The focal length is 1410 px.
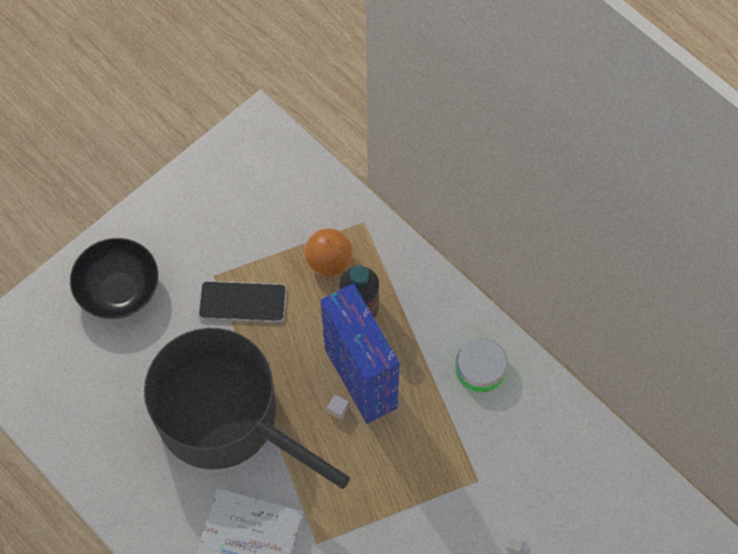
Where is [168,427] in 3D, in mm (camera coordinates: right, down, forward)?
(-322, 241, 2269)

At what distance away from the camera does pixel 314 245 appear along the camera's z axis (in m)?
2.329

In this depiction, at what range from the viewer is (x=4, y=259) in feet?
10.500

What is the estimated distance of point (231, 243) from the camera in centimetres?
240.9

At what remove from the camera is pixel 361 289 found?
2.252m

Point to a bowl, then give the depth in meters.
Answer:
[113,278], 2.378 meters

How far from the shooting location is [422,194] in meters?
3.060

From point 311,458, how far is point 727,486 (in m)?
1.115

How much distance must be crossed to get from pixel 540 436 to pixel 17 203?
153.2 cm

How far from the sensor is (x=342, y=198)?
2444 millimetres

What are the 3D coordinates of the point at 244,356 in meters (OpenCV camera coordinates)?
(-0.203, 0.129, 2.291)

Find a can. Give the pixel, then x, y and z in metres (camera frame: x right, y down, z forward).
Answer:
(481, 365), at (0.181, 0.142, 2.279)

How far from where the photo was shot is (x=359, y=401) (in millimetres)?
2233

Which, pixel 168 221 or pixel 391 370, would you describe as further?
pixel 168 221

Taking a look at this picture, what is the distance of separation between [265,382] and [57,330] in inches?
14.20

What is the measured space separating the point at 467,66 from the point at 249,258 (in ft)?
1.688

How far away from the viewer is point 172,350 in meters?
2.235

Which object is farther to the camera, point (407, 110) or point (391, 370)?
point (407, 110)

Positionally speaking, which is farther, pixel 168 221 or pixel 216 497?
pixel 168 221
